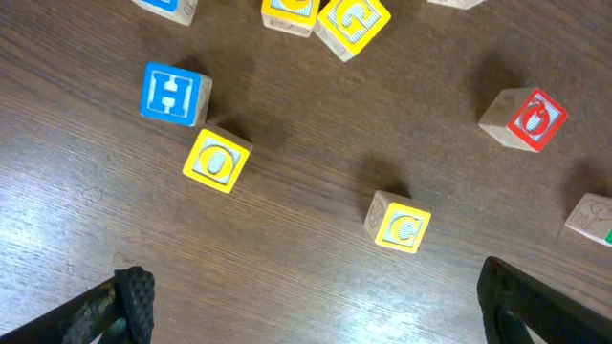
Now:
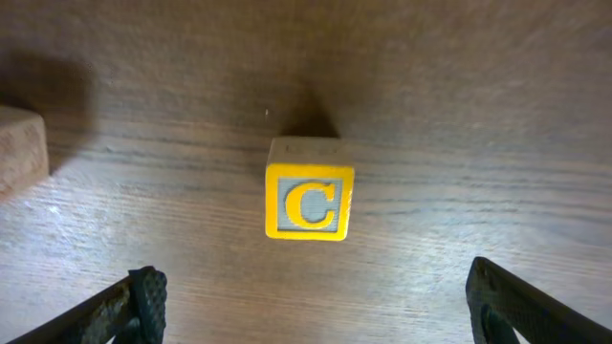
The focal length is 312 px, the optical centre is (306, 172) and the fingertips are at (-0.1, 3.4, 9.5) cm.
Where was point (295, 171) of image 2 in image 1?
[403, 209]
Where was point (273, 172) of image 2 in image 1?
[393, 207]
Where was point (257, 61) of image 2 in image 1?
[383, 148]
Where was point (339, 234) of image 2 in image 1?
[413, 249]
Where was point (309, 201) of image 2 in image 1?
[404, 227]
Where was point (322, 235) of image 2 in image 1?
[404, 248]
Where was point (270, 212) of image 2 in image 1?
[382, 228]
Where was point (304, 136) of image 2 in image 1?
[395, 193]
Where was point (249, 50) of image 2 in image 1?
[381, 141]
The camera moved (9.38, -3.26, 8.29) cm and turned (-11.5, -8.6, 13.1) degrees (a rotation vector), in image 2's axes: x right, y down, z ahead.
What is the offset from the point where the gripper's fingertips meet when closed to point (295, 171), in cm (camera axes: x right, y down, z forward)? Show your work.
Match in image 1: (403, 209)
Lens distortion: small
With the camera's turn undone = (403, 209) rotated by (11.5, 8.6, -13.1) degrees = (457, 117)
Disparity in x = 457 - 295 = 162 px
Pixels from centre = 457 - 306 = 151 px
Depth = (focal length * move right - pixels from centre * move ahead) / disparity = (312 * 9.38 - 151 * 8.29) / 162 = (2926.56 - 1251.79) / 162 = 1674.77 / 162 = 10.3 cm
Right of the camera = (x - centre x) * depth / focal length = (295 - 306) * 10.3 / 312 = -0.4 cm
Down from the camera = (y - centre y) * depth / focal length = (171 - 172) * 10.3 / 312 = 0.0 cm
From the fingertips = (right, down, depth) - fingertips = (-0.4, 0.0, 10.3) - (-0.1, 3.4, 9.5) = (-0.3, -3.4, 0.8) cm
Would closing now pinch that exact spot? no
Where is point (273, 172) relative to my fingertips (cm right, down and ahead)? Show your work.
Match in image 1: (393, 207)
Lens distortion: small
With the camera's turn undone = (393, 207) rotated by (11.5, 8.6, -13.1) degrees = (445, 117)
Disparity in x = 445 - 273 = 172 px
Pixels from centre = 445 - 306 = 139 px
Depth = (focal length * move right - pixels from centre * move ahead) / disparity = (312 * 9.38 - 139 * 8.29) / 172 = (2926.56 - 1152.31) / 172 = 1774.25 / 172 = 10.3 cm
Right of the camera = (x - centre x) * depth / focal length = (273 - 306) * 10.3 / 312 = -1.1 cm
Down from the camera = (y - centre y) * depth / focal length = (172 - 172) * 10.3 / 312 = 0.0 cm
From the fingertips = (right, down, depth) - fingertips = (-1.1, 0.0, 10.3) - (-0.1, 3.4, 9.5) = (-1.0, -3.4, 0.8) cm
Would closing now pinch that exact spot? no
